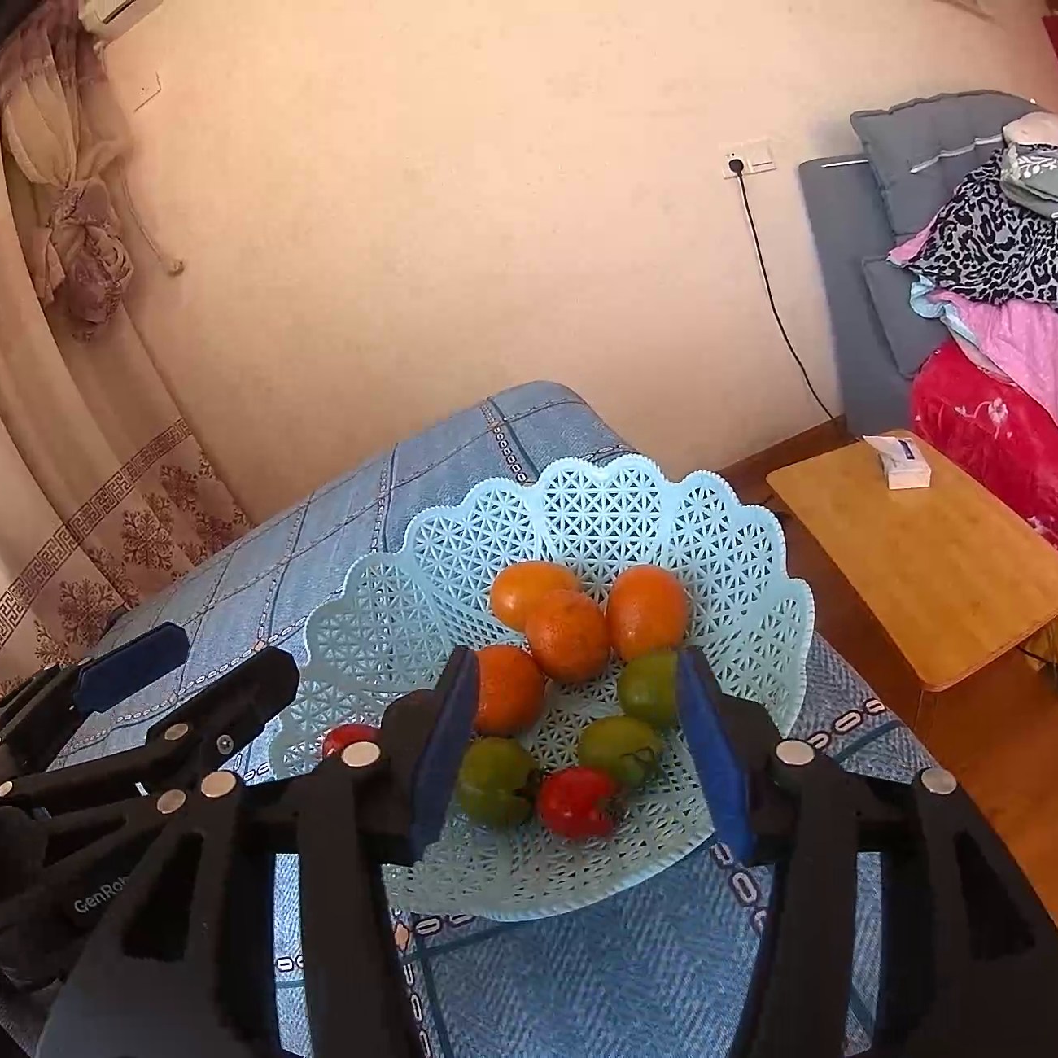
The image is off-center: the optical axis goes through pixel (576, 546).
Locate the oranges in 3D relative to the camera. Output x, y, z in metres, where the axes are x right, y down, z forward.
[-0.002, 0.038, 0.191]
